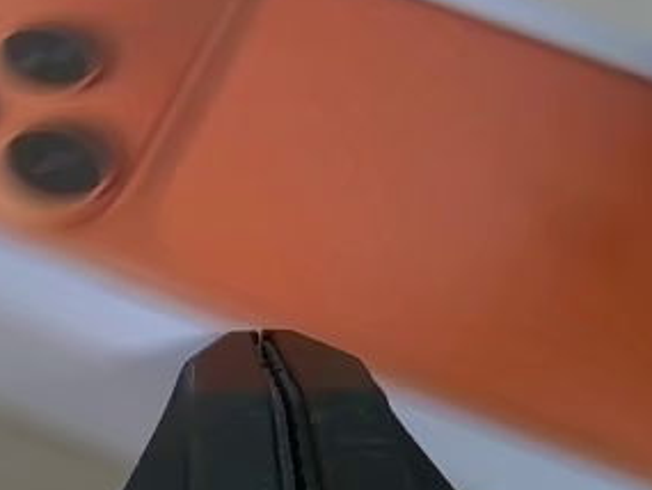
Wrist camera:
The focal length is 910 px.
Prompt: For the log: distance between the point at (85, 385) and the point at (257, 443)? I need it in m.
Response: 0.039

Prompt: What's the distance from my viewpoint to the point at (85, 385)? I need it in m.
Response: 0.101

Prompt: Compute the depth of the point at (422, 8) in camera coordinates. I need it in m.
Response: 0.138

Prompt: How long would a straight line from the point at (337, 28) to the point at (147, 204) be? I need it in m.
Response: 0.043

